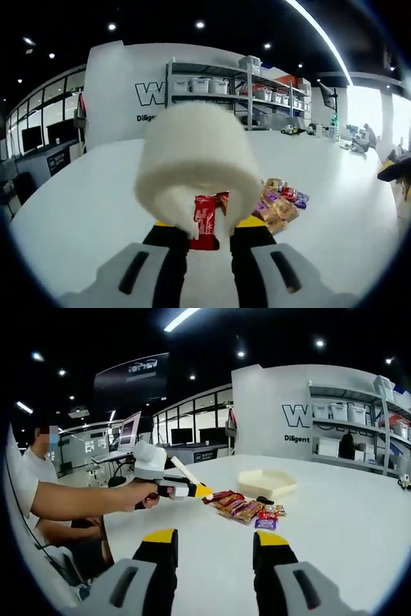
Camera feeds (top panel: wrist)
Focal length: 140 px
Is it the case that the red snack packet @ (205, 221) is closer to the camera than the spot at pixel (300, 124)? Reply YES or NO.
YES
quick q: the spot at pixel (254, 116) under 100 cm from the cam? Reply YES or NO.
NO
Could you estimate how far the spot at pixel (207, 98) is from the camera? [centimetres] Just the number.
232.9
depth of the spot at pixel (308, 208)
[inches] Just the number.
6.4
